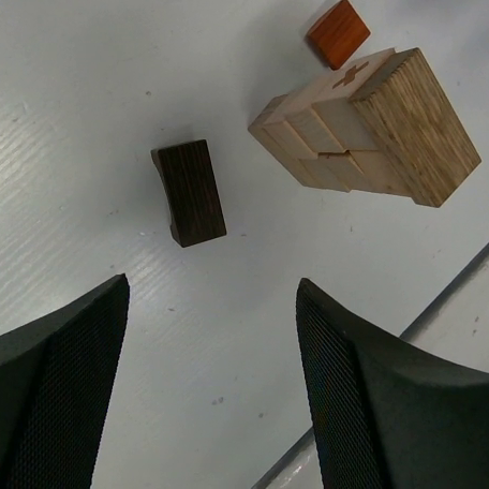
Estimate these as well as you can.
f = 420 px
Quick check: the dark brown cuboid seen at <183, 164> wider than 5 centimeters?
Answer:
no
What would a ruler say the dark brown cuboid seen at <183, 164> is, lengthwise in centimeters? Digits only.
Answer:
6
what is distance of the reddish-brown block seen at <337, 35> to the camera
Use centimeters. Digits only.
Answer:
27
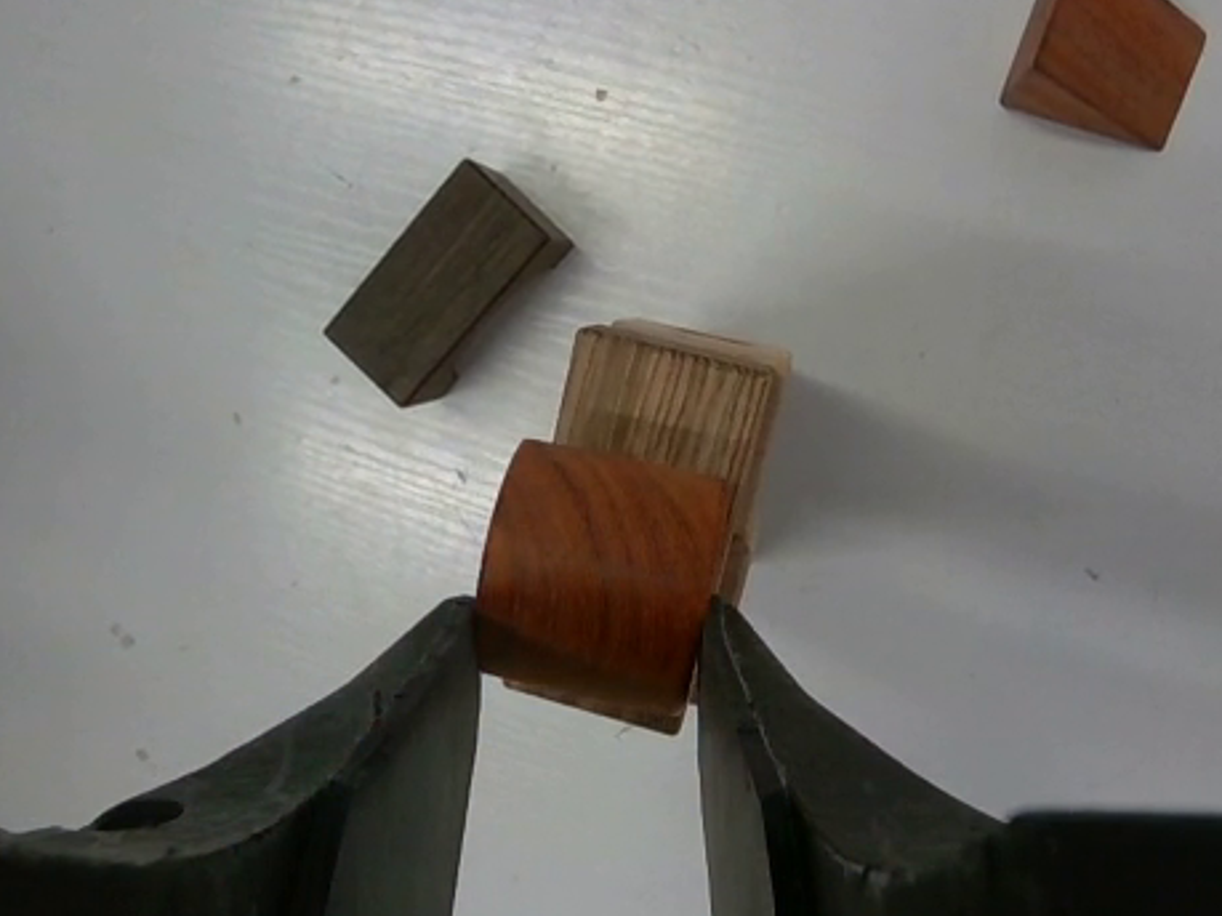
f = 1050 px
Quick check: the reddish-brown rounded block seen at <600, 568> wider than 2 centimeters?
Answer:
yes
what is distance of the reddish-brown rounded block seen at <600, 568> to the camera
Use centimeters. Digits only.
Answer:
14
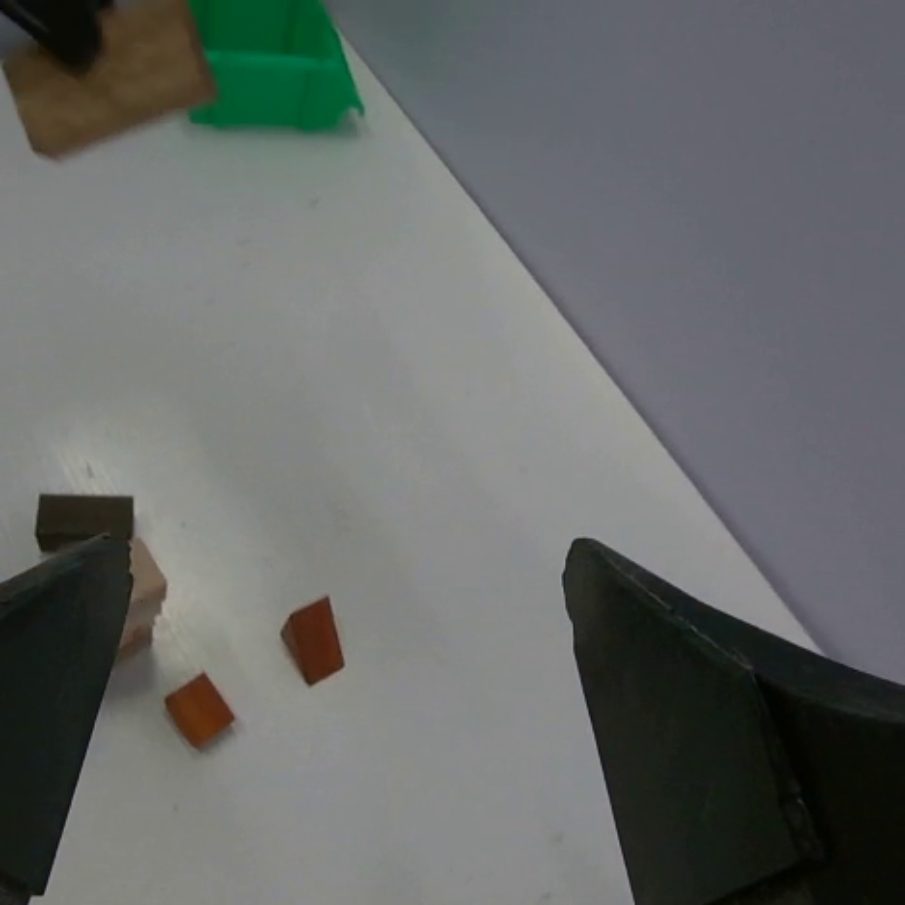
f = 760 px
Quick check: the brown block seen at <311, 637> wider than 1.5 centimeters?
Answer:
yes
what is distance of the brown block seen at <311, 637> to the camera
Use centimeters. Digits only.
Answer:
50
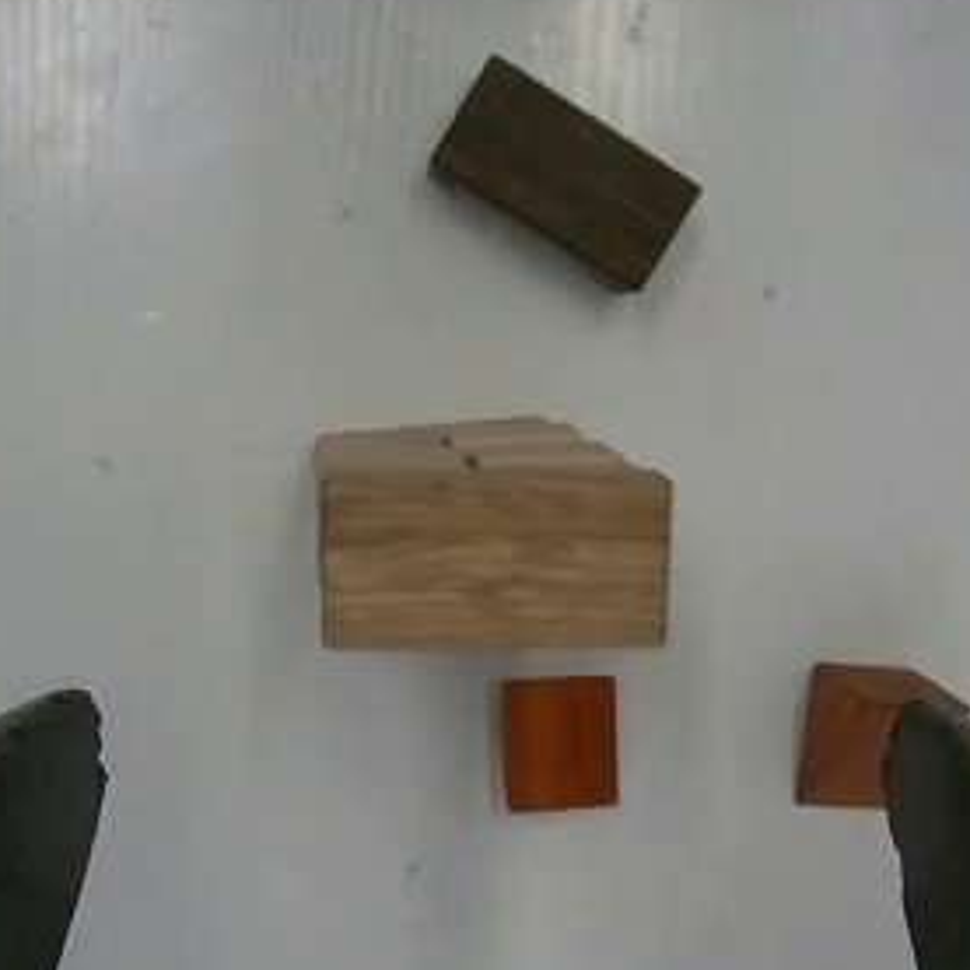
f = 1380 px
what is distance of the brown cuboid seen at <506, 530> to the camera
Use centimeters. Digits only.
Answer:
23
